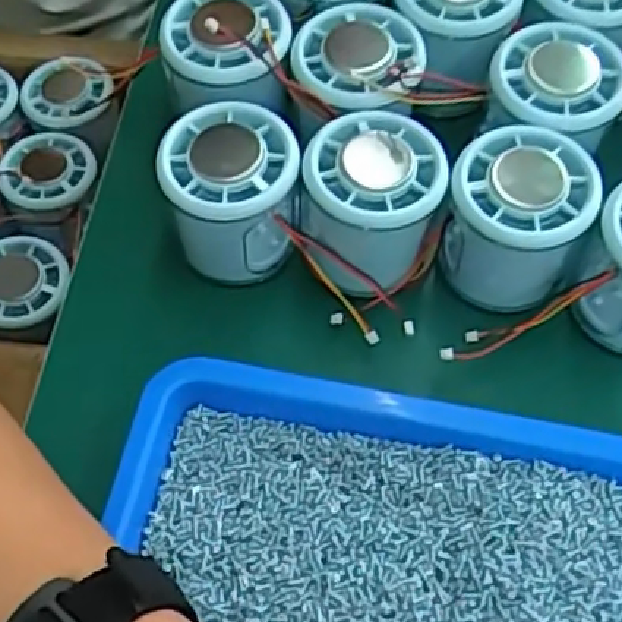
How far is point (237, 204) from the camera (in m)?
0.341
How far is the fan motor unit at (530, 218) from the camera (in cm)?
35.9
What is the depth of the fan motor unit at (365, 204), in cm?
35.8
